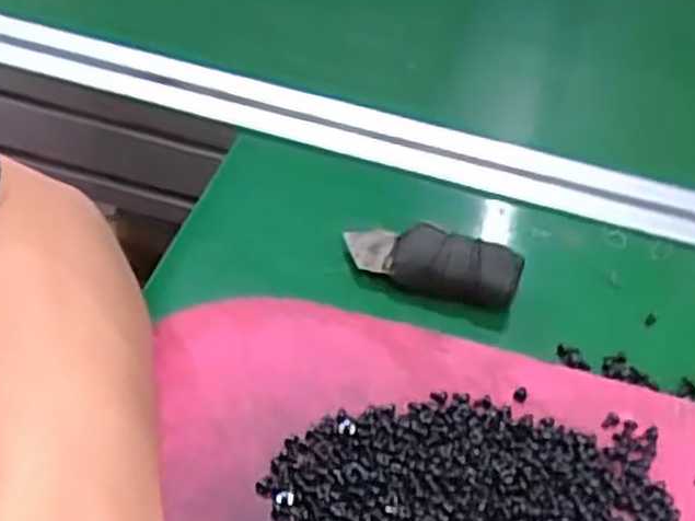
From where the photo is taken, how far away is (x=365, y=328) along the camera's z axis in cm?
31.8

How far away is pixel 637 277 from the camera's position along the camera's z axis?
357 millimetres

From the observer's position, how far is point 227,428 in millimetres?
279

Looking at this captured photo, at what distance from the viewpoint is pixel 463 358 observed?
31.0cm

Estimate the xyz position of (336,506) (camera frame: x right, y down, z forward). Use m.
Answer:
(-0.004, 0.078, 0.257)

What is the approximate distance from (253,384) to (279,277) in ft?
0.237

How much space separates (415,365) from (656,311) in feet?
0.369

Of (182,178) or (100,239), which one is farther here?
(182,178)

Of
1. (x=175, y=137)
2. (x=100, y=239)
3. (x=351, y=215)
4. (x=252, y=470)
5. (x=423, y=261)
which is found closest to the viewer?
(x=252, y=470)

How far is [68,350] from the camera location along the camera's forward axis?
0.231m

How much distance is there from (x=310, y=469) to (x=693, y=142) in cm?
126.1

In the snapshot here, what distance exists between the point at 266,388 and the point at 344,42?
0.790 metres

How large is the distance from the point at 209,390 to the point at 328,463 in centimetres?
5.2

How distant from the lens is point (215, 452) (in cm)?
27.2

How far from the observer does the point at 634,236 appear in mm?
376

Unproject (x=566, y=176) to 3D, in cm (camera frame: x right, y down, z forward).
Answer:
(11.0, -4.1, 41.5)

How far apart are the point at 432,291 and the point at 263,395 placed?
88 mm

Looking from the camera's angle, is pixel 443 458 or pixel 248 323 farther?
pixel 248 323

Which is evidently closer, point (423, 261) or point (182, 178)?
point (423, 261)

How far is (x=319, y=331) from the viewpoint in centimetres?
31.4

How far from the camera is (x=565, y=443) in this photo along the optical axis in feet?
0.922

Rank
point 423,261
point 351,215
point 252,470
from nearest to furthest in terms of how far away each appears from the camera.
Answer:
point 252,470, point 423,261, point 351,215

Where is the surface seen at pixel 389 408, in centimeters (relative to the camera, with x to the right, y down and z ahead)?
(1.5, 5.3, 28.8)
